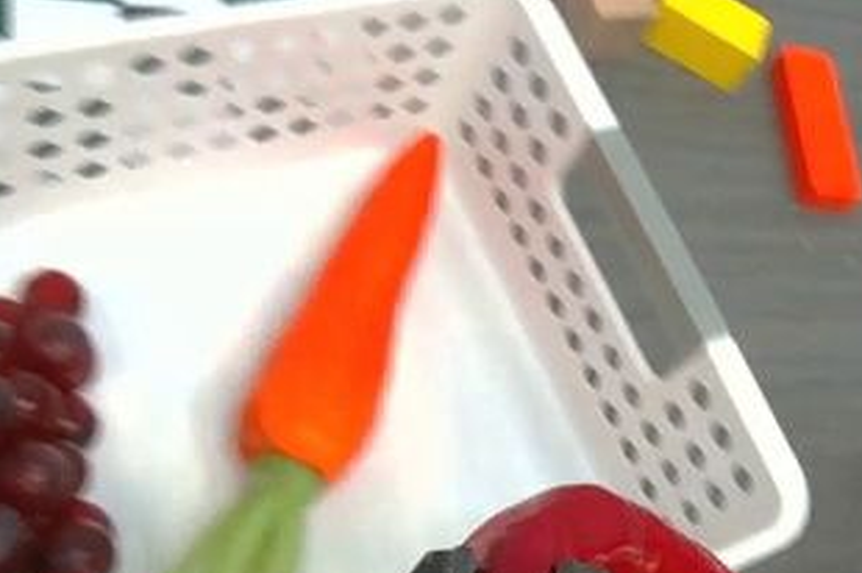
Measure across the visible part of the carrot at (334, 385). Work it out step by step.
Real span ~ 3.7 cm
Endpoints: (268, 355), (377, 405)
Apparent span = sqrt((377 - 268)**2 + (405 - 355)**2) = 120 px
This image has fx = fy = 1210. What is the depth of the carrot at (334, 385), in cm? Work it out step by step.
Distance = focal length * real span / apparent span = 1210 * 3.7 / 120 = 37.3 cm
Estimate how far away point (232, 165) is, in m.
0.417
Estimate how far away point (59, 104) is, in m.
0.346
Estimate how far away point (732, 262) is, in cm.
50.2
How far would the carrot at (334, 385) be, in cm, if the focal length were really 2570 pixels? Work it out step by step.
Distance = focal length * real span / apparent span = 2570 * 3.7 / 120 = 79.2 cm
